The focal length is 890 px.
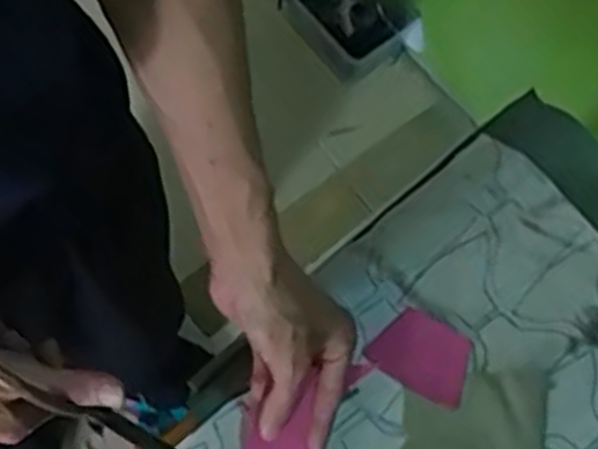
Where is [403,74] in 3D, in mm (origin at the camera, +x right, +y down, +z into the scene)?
(180, -262, 1578)

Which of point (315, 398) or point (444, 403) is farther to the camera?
point (444, 403)

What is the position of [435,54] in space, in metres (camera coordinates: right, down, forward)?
(0.232, -0.290, 1.548)

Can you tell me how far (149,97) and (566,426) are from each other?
40.5 centimetres

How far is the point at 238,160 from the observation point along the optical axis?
20.33 inches

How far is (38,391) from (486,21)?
1.113m

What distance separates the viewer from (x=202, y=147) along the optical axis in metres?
0.508

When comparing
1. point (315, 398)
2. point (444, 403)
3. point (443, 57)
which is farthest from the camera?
point (443, 57)

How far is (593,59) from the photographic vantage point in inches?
50.91

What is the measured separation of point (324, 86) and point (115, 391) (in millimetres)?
1106

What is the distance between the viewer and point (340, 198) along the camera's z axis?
1.511 metres

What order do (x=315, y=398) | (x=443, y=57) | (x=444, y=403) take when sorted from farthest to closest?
1. (x=443, y=57)
2. (x=444, y=403)
3. (x=315, y=398)

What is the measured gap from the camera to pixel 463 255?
2.338 feet

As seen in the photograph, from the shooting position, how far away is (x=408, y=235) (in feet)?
2.367

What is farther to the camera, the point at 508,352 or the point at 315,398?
the point at 508,352

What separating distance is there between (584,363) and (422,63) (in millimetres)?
955

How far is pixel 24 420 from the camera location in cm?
53.3

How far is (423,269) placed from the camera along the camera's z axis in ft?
2.311

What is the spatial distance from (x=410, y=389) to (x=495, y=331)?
83mm

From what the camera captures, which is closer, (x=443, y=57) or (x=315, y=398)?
(x=315, y=398)

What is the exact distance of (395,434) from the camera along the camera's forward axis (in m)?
0.665

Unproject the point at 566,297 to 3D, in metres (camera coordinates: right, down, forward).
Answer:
(0.208, 0.058, 0.708)

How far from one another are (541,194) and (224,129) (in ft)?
1.075
